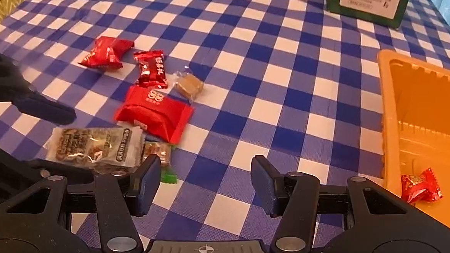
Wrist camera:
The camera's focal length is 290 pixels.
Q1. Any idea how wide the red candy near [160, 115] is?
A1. 37 mm.

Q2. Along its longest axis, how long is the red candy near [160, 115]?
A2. 58 mm.

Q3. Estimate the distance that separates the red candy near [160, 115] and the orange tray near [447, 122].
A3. 297 mm.

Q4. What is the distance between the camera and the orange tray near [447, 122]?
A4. 226 mm.

